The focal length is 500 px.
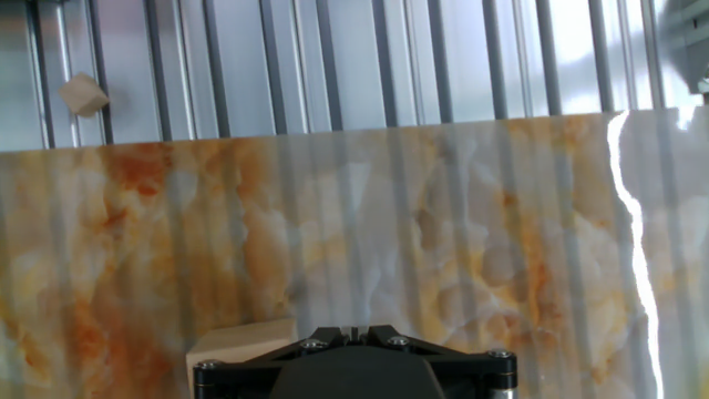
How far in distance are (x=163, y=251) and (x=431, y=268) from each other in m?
0.190

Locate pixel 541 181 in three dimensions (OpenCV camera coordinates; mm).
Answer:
(134, -19, 368)

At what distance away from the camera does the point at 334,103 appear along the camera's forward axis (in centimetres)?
36.0

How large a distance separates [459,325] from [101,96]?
0.968 ft

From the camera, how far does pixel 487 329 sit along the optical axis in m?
0.365

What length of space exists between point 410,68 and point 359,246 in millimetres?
134

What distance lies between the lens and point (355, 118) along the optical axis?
0.360 metres

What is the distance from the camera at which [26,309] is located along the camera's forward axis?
345 millimetres

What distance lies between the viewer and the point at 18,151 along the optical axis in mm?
346

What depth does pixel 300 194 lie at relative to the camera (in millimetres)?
357

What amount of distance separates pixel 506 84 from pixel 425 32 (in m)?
0.070

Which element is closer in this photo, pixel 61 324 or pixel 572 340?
pixel 61 324

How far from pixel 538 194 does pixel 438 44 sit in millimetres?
132

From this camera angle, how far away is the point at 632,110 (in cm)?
37.2

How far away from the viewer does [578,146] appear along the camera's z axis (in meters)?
0.370

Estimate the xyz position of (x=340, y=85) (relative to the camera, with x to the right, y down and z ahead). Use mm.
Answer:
(-13, -87, 360)

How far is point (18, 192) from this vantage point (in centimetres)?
34.5

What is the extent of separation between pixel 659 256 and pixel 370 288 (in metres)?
0.217

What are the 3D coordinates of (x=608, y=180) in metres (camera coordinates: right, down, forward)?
(0.184, -0.020, 0.371)
